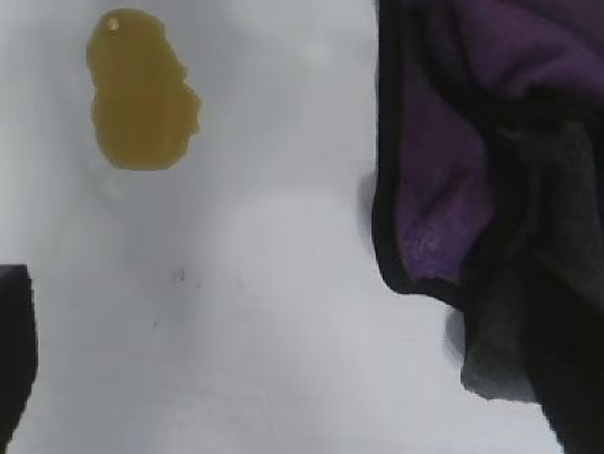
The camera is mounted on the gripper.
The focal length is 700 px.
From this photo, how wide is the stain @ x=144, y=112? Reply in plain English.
The physical width of the stain @ x=144, y=112 comes out to 42 millimeters.

